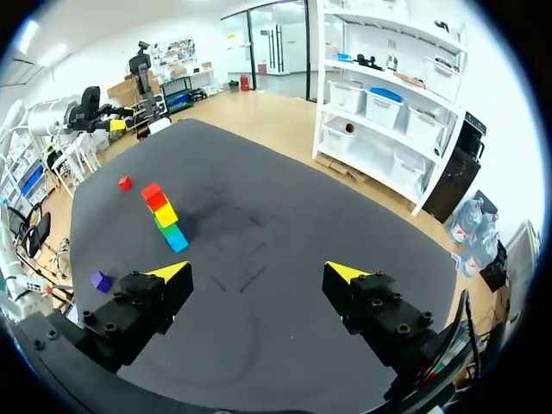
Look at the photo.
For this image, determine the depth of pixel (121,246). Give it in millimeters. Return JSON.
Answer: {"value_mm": 311}
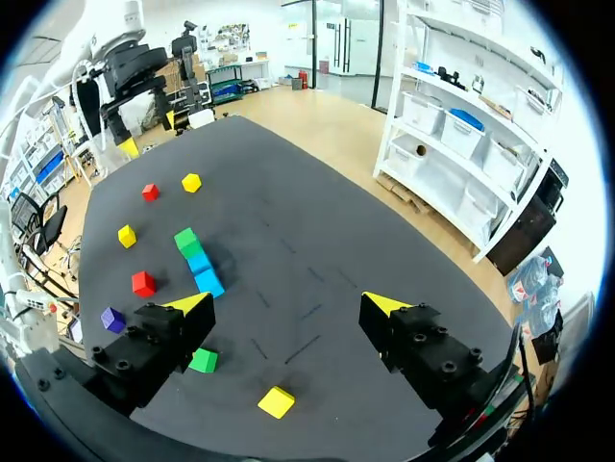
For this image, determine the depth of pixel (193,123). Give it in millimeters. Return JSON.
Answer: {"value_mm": 2269}
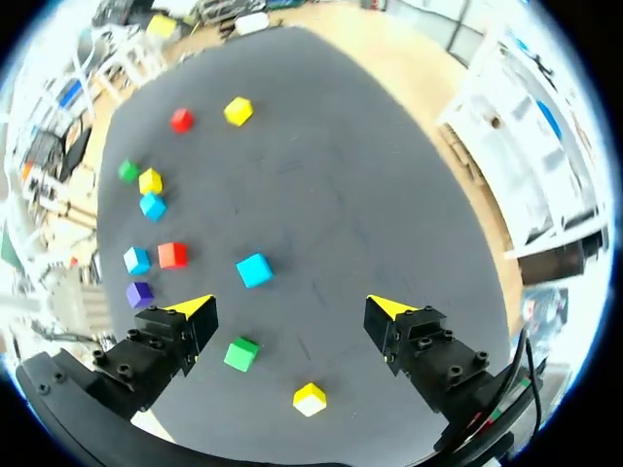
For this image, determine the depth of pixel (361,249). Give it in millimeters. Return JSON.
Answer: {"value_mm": 255}
